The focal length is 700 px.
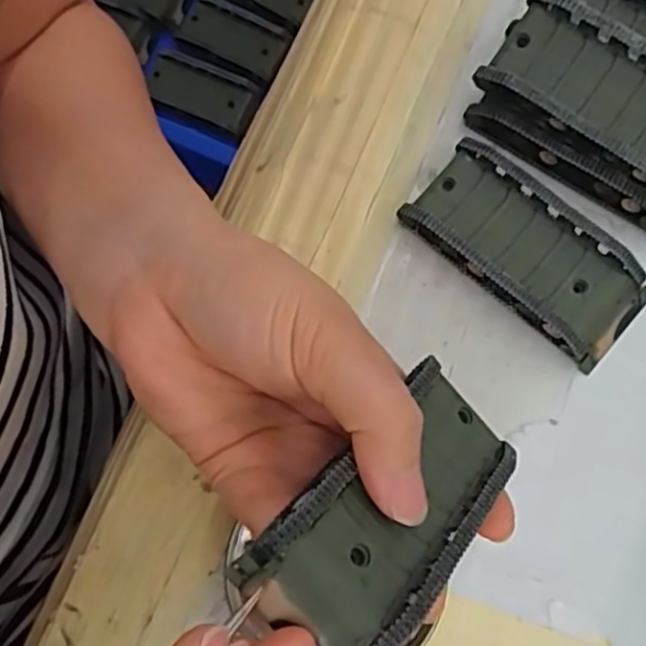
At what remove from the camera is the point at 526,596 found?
25.9 cm

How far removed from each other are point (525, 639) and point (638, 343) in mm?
123

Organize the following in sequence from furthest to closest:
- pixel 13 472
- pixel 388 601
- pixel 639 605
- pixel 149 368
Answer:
pixel 13 472
pixel 639 605
pixel 149 368
pixel 388 601

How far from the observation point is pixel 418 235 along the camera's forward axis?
29.1 cm

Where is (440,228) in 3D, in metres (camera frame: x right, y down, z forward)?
(0.046, -0.037, 0.274)

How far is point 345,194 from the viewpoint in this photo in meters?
0.29

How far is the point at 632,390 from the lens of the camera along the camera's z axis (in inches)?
10.87

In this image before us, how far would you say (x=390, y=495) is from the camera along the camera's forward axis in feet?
0.60

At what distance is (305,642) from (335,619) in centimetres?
1.1

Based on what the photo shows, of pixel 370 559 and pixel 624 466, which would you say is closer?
pixel 370 559

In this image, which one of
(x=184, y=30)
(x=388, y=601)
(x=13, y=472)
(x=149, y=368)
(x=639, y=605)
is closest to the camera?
(x=388, y=601)

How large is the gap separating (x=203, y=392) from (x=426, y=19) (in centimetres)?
20.0

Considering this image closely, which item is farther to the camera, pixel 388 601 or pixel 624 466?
pixel 624 466

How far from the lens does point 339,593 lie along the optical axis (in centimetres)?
17.5

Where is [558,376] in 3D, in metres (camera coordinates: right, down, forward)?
(0.094, 0.021, 0.278)

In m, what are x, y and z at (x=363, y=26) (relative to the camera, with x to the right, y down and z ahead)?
(0.018, -0.129, 0.308)

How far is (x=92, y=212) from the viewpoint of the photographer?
23.8 cm

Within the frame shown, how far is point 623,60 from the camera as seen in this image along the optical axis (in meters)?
0.28

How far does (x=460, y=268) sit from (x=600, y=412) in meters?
0.08

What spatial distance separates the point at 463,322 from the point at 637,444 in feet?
0.27

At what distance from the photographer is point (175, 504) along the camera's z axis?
0.882 ft

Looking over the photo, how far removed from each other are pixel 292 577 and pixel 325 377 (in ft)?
0.17

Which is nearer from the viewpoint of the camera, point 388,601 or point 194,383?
point 388,601
